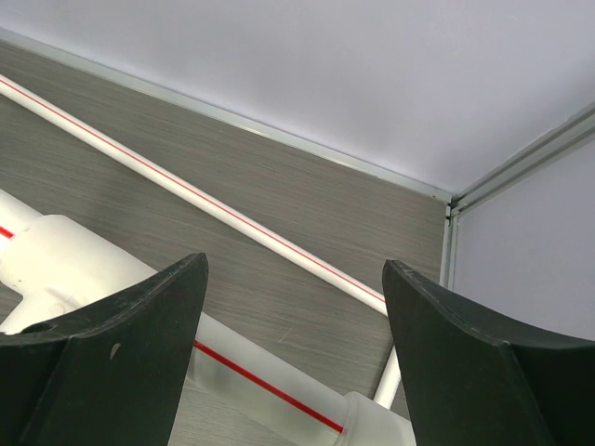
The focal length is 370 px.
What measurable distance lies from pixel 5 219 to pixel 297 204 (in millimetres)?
490

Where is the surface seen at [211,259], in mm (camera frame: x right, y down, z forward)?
(-130, 55, 543)

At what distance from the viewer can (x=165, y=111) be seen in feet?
2.026

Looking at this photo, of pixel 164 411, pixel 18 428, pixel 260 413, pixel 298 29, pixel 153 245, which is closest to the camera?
pixel 18 428

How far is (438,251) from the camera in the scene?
64.7 centimetres

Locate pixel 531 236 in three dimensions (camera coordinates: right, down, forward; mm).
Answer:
(336, 20, 521)

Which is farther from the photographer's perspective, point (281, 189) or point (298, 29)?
point (281, 189)

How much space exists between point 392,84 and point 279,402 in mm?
495

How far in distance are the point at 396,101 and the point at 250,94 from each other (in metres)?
0.241

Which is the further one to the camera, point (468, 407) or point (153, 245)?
point (153, 245)

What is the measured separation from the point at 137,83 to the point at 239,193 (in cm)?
26.9

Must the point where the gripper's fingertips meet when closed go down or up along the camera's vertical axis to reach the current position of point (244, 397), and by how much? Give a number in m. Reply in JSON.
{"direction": "down", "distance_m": 0.049}

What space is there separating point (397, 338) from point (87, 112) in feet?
2.059

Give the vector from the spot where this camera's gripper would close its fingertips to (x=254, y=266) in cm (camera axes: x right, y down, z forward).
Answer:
(-6.5, 4.8, 40.6)

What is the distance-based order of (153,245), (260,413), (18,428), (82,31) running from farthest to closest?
(82,31) > (153,245) > (260,413) > (18,428)

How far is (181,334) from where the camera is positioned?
0.400 ft

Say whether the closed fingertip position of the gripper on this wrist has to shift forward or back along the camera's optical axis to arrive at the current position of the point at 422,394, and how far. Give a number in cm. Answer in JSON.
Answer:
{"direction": "back", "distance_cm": 4.7}

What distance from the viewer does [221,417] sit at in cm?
47.1

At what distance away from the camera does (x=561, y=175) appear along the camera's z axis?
507 mm

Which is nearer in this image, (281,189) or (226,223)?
(226,223)

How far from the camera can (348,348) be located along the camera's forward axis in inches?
21.39

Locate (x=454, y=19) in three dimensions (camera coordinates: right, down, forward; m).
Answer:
(0.183, -0.240, 0.424)

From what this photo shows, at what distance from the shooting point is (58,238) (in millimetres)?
137

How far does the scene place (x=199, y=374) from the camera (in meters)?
0.138

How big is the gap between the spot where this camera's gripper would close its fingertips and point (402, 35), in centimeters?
42.2

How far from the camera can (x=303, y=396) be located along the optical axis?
0.460 ft

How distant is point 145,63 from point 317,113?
302 millimetres
